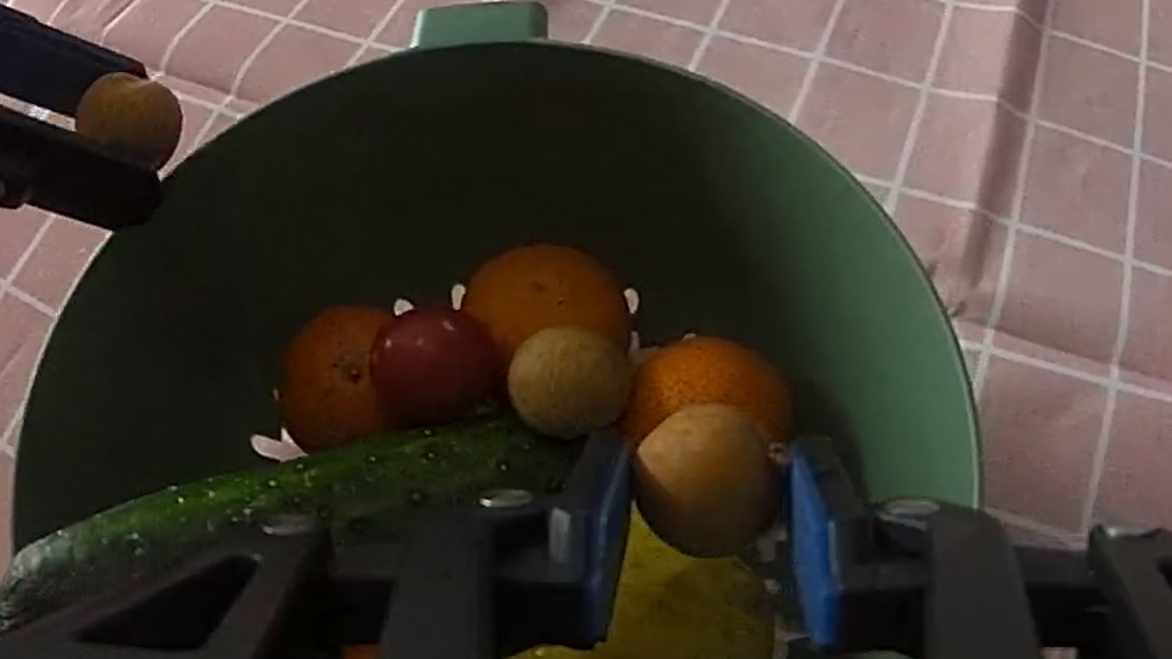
**Verify: width of the fruit at column 701, row 475 > 0.4 inches?
Options: No | Yes**
Yes

**distance camera the dark green cucumber at column 361, row 487
Options: 1.6 inches | 15.3 inches | 3.4 inches | 7.2 inches**
7.2 inches

**Range to the red tomato at column 434, row 361?
Options: 13.6 inches | 8.3 inches**
8.3 inches

